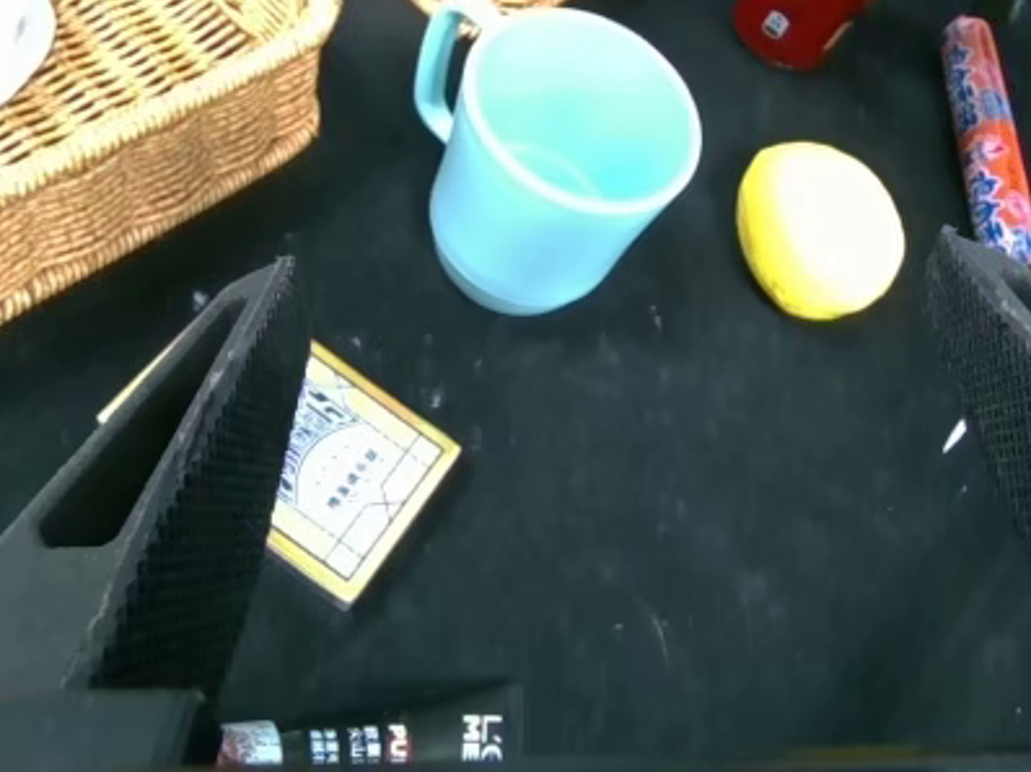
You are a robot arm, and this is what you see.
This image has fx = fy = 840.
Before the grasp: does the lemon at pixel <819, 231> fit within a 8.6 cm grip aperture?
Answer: Yes
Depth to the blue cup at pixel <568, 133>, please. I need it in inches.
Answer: About 12.6 in.
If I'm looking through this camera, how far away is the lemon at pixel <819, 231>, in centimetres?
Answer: The camera is 34.1 cm from the lemon at pixel <819, 231>.
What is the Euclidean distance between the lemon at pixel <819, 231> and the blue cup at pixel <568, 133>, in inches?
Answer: That's roughly 4.4 in.
